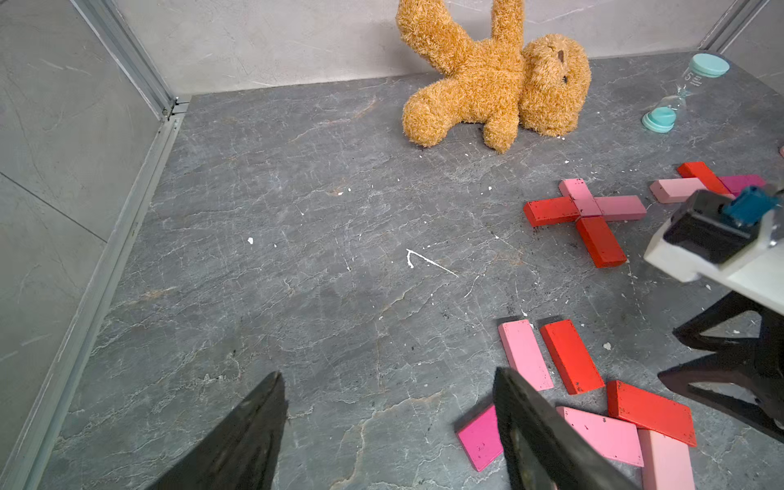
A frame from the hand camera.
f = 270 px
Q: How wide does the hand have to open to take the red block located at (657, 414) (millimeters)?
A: ~31 millimeters
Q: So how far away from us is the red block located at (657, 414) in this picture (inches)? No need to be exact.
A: ~10 inches
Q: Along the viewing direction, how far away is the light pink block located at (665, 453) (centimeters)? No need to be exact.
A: ~23 centimeters
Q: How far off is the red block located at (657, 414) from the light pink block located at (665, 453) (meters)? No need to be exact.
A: ~0.03 meters
